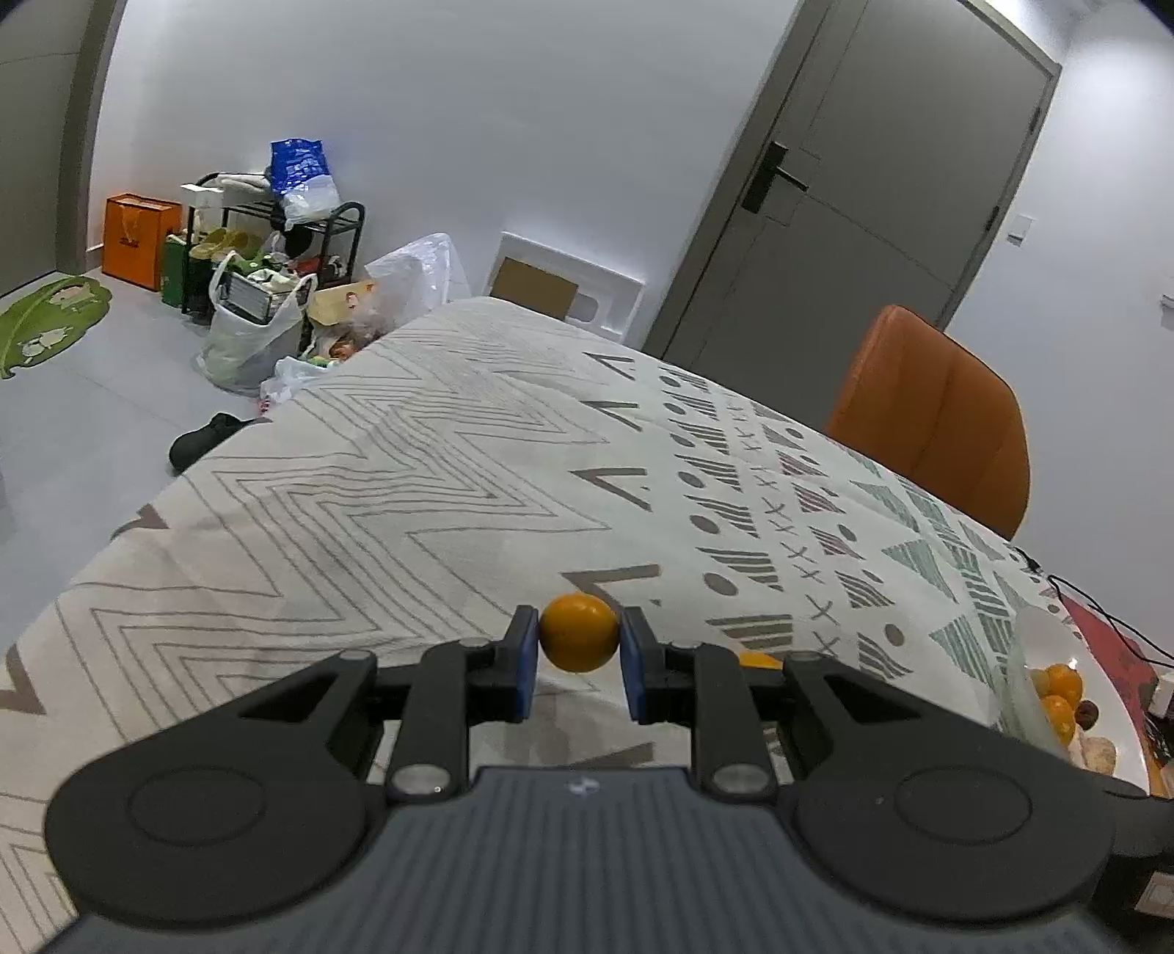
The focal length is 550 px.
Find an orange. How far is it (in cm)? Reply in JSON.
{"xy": [577, 627], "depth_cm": 13.2}
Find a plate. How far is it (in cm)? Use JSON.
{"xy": [1041, 624], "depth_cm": 30.2}
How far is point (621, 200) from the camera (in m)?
1.431
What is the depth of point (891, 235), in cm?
135.3
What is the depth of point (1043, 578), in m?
0.447
